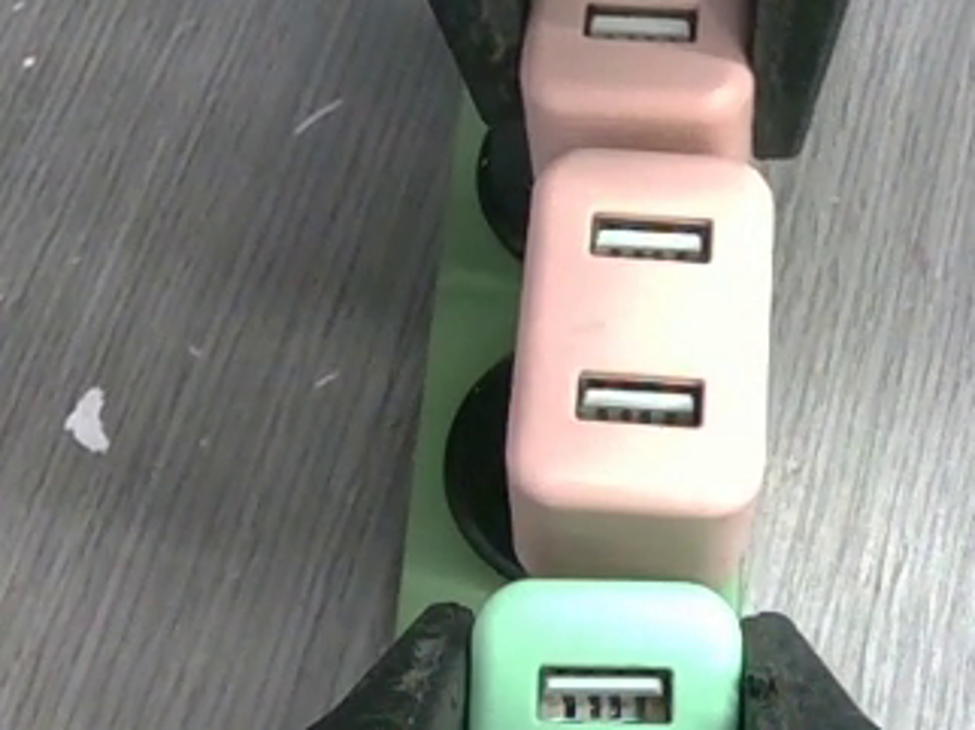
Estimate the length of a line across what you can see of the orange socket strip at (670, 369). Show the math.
True size ≈ 2.5 cm
Endpoints: (515, 358), (766, 377)
Size in the image = √((766 − 515)² + (377 − 358)²) = 252 px
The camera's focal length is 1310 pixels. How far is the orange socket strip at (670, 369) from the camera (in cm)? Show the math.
Distance = focal length × true size ÷ size in the image = 1310 × 2.5 ÷ 252 = 13.0 cm
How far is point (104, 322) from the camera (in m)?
0.211
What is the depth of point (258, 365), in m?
0.211
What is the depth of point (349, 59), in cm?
22.8
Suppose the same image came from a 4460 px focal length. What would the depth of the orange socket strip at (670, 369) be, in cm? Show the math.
Distance = focal length × true size ÷ size in the image = 4460 × 2.5 ÷ 252 = 44.2 cm
